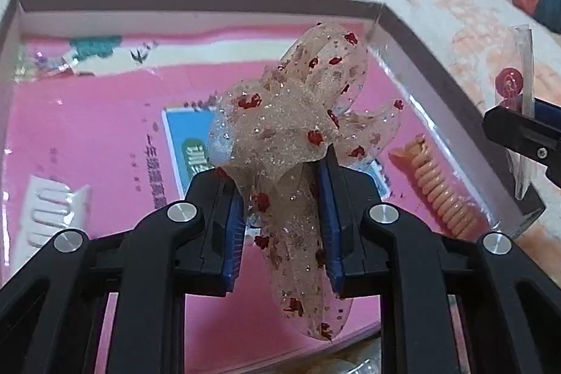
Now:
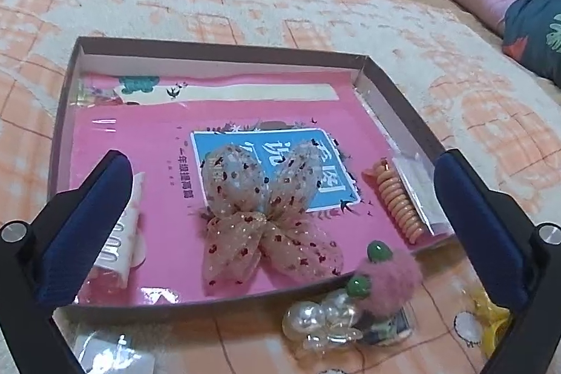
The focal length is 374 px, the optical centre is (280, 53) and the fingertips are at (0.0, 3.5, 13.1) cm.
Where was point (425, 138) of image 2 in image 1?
[460, 104]
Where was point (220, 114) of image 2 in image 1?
[202, 83]
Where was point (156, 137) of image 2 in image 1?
[116, 119]
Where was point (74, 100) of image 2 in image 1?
[10, 74]
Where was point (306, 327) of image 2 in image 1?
out of view
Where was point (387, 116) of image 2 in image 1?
[410, 77]
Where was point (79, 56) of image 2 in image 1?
[17, 14]
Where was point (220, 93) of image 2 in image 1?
[201, 53]
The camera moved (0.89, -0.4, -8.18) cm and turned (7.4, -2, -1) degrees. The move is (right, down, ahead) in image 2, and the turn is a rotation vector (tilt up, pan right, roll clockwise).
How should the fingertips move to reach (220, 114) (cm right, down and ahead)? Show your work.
Match in image 1: (202, 83)
Lens distortion: too large to triangulate
Depth ≈ 31.9 cm
Right of the camera = (x − centre x) × depth / focal length = (220 − 280) × 31.9 / 374 = -5.1 cm
Down from the camera = (y − centre y) × depth / focal length = (114 − 53) × 31.9 / 374 = 5.2 cm
Offset = (right, down, depth) − fingertips = (-5.1, 5.2, 31.9) − (0.0, 3.5, 13.1) = (-5.1, 1.7, 18.8) cm
Between the fingers? no
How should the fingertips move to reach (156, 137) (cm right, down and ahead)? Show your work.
Match in image 1: (116, 119)
Lens distortion: too large to triangulate
Depth ≈ 27.3 cm
Right of the camera ≈ -9.6 cm
Down from the camera ≈ 6.5 cm
Offset = (right, down, depth) − fingertips = (-9.6, 6.5, 27.3) − (0.0, 3.5, 13.1) = (-9.6, 3.0, 14.2) cm
Between the fingers? no
